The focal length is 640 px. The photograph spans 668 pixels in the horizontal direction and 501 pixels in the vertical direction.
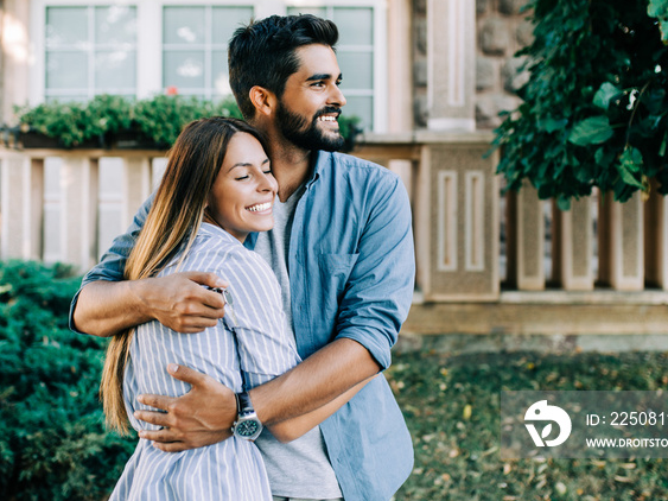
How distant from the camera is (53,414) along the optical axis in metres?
3.11

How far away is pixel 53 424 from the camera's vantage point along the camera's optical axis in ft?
10.1

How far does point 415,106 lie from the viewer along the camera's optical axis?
650 cm

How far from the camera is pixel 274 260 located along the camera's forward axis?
180cm

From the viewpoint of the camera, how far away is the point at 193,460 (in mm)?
1414

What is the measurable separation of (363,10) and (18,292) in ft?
15.0

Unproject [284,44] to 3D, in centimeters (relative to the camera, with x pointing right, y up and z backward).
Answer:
(-15, 62, -191)

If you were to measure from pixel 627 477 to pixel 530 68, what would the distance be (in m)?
2.44

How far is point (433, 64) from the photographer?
5.11 metres

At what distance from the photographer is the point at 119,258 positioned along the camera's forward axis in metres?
1.85

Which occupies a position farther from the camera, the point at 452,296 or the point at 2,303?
the point at 452,296

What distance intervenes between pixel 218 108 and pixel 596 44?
2.82 metres

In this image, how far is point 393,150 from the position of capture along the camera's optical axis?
516 centimetres

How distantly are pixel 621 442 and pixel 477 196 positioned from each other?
203 centimetres

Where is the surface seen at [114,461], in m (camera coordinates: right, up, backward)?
(-1.11, -1.07, -3.19)

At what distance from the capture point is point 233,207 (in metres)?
1.66

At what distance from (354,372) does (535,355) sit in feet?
12.4

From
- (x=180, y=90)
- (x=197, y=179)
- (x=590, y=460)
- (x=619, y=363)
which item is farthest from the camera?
(x=180, y=90)

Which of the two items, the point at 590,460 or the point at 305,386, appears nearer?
the point at 305,386

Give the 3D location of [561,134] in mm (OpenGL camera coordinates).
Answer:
(1228, 624, -3472)

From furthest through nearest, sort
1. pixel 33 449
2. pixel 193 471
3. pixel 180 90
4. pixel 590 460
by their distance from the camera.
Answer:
pixel 180 90 > pixel 590 460 > pixel 33 449 > pixel 193 471

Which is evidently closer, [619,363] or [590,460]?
[590,460]

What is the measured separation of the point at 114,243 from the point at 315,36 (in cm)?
87
